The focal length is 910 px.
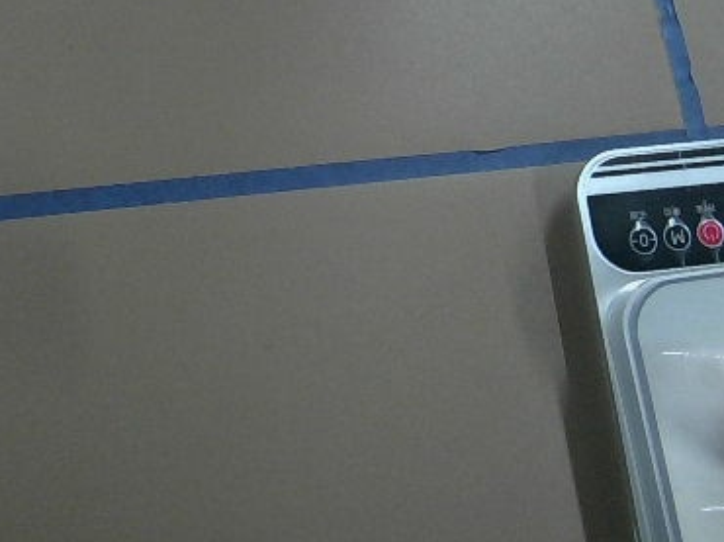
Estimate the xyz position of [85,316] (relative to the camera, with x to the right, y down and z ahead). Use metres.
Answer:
(-0.108, 0.018, 0.353)

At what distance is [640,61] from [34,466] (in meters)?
0.305

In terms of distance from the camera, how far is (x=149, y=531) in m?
0.344

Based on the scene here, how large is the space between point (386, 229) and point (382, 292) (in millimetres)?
26

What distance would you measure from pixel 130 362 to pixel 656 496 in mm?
203

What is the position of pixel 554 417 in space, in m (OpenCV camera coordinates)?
(0.077, 0.059, 0.374)

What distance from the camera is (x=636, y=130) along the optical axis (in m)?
0.400

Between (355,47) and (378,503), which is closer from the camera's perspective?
(378,503)

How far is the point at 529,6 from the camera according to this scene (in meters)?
0.402

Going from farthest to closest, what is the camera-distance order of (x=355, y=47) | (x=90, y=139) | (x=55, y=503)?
(x=355, y=47), (x=90, y=139), (x=55, y=503)

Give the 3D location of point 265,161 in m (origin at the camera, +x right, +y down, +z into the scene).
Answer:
(-0.040, -0.045, 0.373)

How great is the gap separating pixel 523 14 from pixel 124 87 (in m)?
0.177

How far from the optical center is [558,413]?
0.374 meters

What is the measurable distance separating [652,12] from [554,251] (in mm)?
122

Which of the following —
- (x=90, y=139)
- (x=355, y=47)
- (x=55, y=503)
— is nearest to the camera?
(x=55, y=503)

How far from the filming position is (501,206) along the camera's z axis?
385 millimetres

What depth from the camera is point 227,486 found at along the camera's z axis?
1.150 feet

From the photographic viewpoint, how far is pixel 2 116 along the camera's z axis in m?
0.360

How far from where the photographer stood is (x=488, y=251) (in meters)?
0.381

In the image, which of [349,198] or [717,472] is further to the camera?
[349,198]

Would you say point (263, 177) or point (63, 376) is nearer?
point (63, 376)

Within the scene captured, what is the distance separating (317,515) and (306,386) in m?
0.049

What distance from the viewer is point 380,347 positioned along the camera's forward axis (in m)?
0.368
